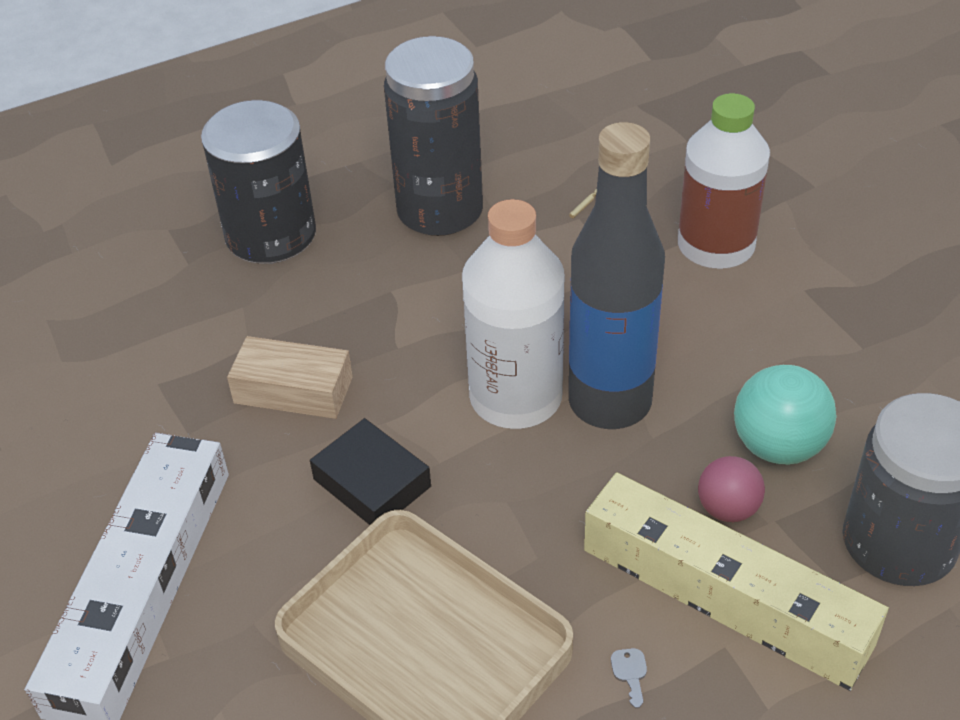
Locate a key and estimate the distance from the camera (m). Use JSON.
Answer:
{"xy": [630, 672], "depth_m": 0.807}

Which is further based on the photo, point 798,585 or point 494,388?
point 494,388

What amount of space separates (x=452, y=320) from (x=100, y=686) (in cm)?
38.3

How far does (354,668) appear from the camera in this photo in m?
0.816

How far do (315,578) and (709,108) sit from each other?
58.7 centimetres

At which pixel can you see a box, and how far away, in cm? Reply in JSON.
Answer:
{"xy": [735, 580], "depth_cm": 80.1}

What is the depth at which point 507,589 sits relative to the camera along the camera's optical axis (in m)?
0.838

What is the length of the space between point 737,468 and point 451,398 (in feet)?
0.714

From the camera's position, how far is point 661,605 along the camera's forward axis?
84.2cm

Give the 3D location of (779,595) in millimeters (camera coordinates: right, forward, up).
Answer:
(177, 793, -139)

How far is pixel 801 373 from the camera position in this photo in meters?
0.884

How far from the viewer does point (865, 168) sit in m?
1.126

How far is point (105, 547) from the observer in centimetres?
84.3

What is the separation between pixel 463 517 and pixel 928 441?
299 mm

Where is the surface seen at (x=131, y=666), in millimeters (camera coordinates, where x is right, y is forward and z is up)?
(-209, 806, -184)

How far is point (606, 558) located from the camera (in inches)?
33.92

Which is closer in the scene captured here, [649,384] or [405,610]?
[405,610]

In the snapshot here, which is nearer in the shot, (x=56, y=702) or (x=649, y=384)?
(x=56, y=702)

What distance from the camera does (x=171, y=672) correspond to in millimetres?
821
